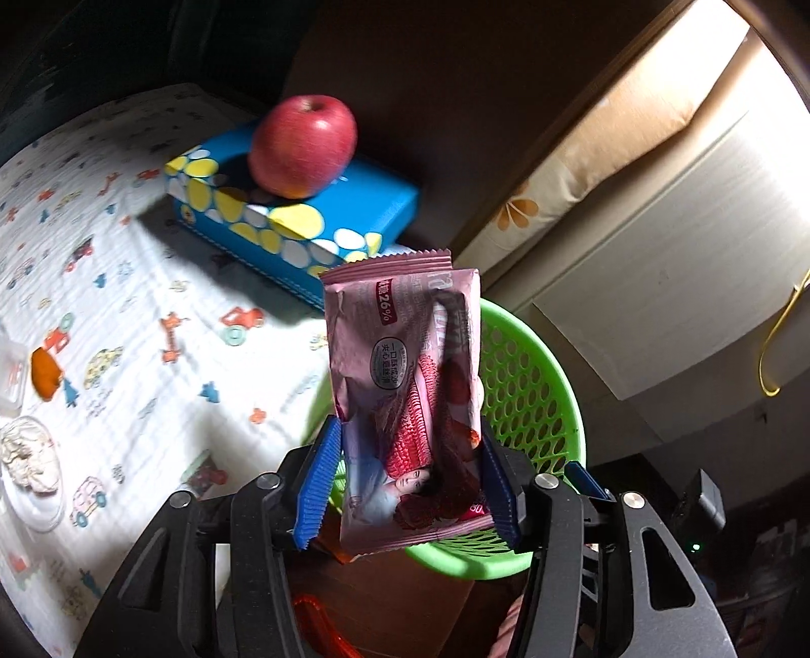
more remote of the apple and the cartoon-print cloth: the cartoon-print cloth
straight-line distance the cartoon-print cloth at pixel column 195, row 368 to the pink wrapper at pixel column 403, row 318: 7.9 inches
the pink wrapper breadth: 2.2 inches
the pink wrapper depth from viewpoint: 4.3 inches
